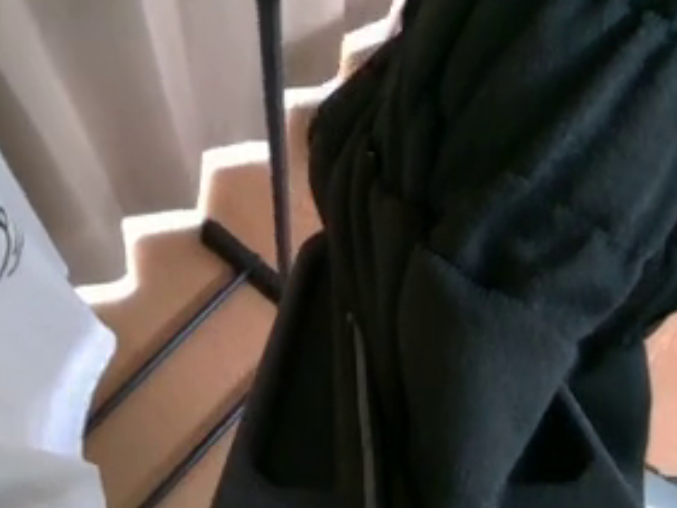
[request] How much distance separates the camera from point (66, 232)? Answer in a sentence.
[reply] That's 1.13 m.
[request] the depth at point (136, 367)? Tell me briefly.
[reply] Somewhere near 1.32 m.
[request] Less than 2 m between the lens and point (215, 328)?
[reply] Yes
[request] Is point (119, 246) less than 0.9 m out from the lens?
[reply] No
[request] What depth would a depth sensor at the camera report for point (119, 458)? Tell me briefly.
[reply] Approximately 1.24 m.
